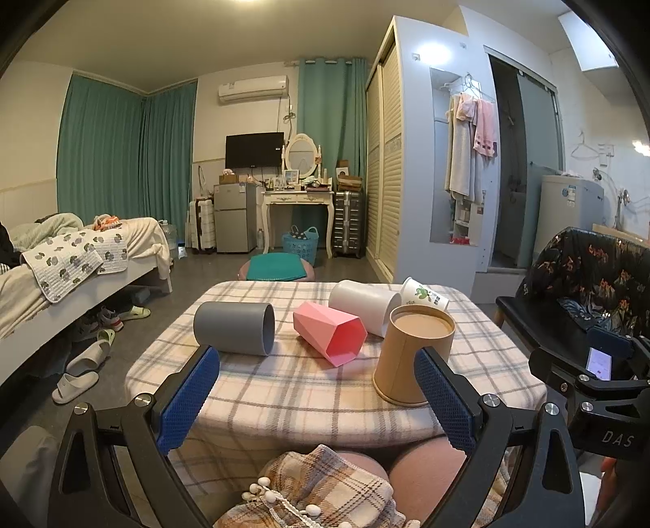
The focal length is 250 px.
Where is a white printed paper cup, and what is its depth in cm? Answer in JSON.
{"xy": [425, 295], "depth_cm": 38.0}
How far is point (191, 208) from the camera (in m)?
2.64
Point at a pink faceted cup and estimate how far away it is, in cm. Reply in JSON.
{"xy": [329, 331], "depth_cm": 29.2}
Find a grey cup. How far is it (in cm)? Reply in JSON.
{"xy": [234, 327], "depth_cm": 29.6}
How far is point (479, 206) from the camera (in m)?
1.34
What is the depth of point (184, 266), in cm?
239.0
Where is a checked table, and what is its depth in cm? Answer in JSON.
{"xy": [284, 390], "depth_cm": 26.4}
